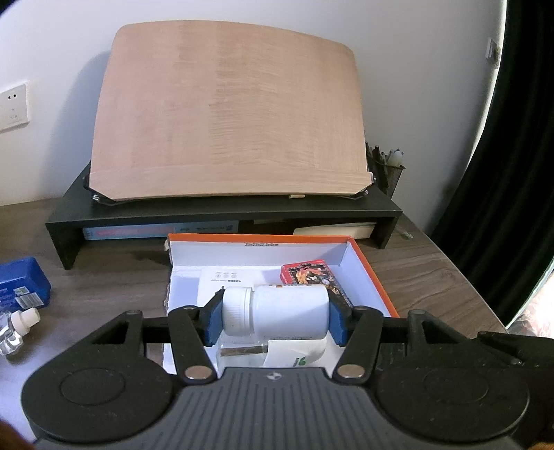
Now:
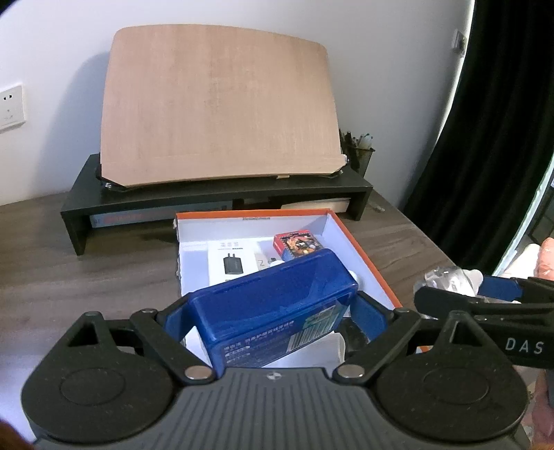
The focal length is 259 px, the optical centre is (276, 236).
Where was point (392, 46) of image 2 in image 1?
[425, 54]
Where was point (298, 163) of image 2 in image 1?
[318, 181]
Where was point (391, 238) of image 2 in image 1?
[418, 271]
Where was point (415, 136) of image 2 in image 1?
[448, 155]
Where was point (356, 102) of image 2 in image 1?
[386, 114]
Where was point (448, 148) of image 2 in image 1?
[482, 169]
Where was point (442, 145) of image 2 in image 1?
[475, 165]
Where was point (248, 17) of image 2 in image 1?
[267, 14]
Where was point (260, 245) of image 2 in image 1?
[265, 275]
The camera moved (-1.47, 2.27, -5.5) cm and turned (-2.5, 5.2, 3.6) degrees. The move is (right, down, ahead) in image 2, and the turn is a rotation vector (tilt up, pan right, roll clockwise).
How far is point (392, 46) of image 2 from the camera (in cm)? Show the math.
Match in image 1: (425, 54)
Lens distortion: too large to triangulate
Depth ≈ 47.8 cm
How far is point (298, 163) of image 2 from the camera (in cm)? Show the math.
Match in image 1: (318, 181)
Lens distortion: small
With the camera's turn undone = (318, 181) rotated by (2.5, -5.2, -3.6) degrees = (291, 168)
Shift in x = 291 − 298 = -7 px, too small to triangulate
Depth ≈ 38.7 cm
